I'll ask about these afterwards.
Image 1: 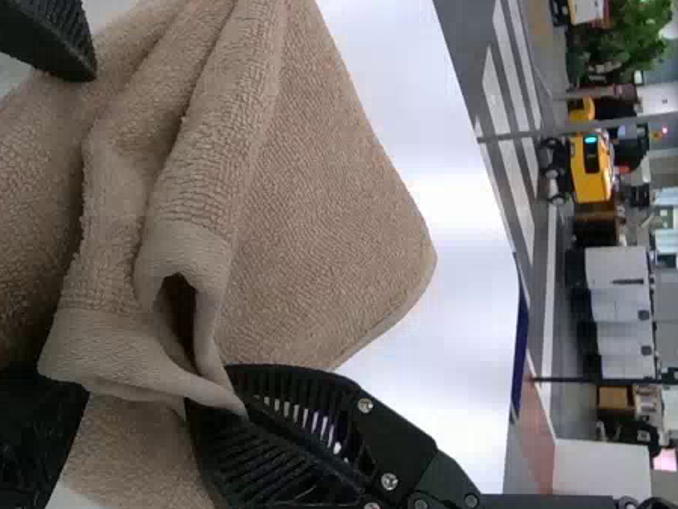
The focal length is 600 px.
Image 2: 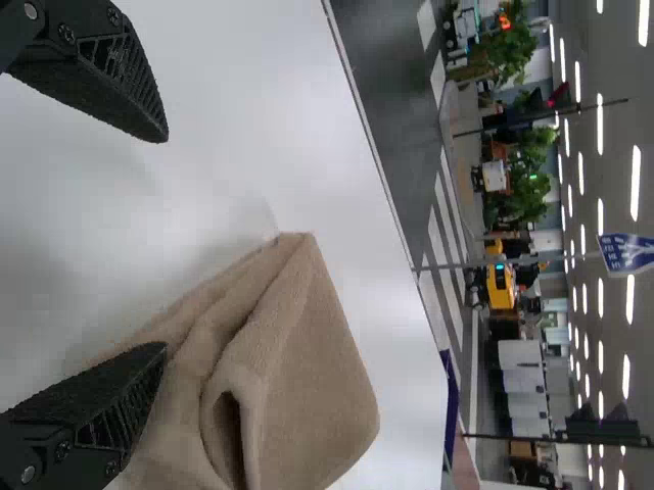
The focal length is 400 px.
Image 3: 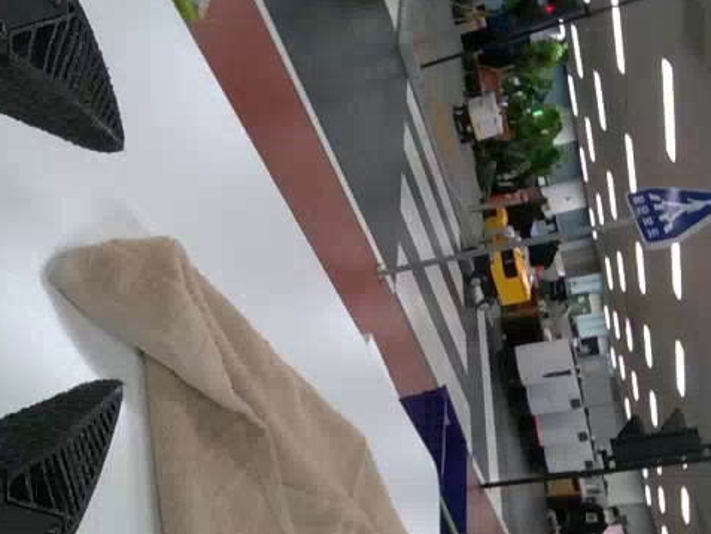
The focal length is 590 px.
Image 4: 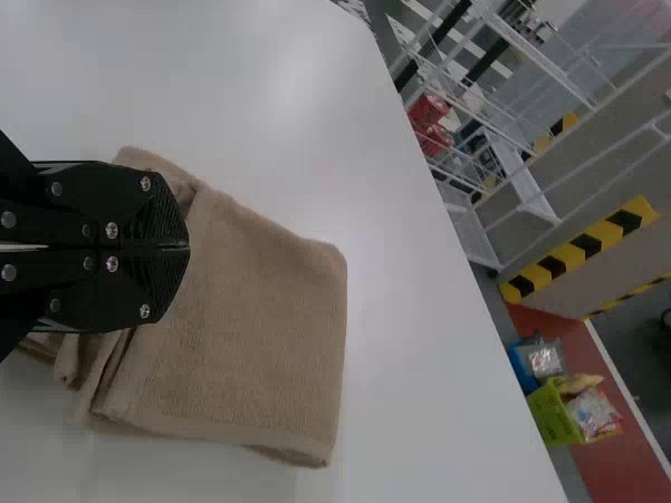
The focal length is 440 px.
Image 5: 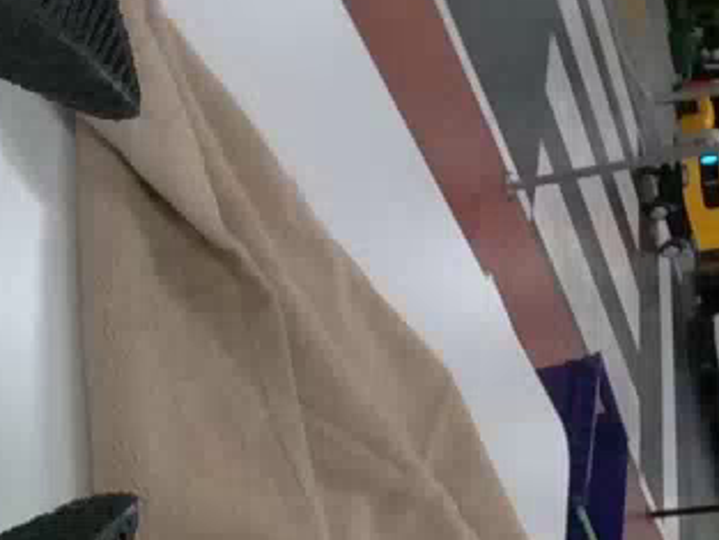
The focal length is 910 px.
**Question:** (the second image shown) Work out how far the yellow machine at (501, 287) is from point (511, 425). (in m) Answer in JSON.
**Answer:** {"answer_m": 3.47}

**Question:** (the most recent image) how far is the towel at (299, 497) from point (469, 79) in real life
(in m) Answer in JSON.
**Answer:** {"answer_m": 3.27}

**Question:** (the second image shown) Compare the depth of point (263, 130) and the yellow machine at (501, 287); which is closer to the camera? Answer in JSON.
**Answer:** {"answer": "point (263, 130)"}

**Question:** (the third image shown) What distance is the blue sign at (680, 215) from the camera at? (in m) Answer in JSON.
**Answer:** {"answer_m": 3.16}

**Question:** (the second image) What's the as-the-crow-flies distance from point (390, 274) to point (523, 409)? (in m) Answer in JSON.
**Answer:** {"answer_m": 9.19}

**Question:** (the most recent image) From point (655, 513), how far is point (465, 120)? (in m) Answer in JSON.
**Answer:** {"answer_m": 3.28}

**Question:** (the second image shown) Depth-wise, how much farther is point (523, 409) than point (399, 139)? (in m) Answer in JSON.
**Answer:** {"answer_m": 4.11}

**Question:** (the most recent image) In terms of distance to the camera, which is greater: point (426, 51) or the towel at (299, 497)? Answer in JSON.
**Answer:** {"answer": "point (426, 51)"}

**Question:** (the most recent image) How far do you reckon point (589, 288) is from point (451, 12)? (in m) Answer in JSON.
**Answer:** {"answer_m": 2.06}

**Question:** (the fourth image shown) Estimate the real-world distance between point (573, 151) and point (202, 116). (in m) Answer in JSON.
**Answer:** {"answer_m": 2.22}

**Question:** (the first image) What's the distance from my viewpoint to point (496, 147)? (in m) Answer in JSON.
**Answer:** {"answer_m": 4.83}

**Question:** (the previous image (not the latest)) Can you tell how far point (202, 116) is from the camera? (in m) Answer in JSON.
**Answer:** {"answer_m": 0.47}

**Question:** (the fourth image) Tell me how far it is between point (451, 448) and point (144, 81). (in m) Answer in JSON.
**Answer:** {"answer_m": 0.47}

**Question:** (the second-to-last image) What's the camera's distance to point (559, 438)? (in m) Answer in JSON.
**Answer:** {"answer_m": 1.73}

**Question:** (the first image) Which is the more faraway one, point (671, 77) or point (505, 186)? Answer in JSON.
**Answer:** {"answer": "point (671, 77)"}

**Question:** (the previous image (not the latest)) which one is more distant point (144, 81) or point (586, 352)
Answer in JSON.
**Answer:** {"answer": "point (586, 352)"}

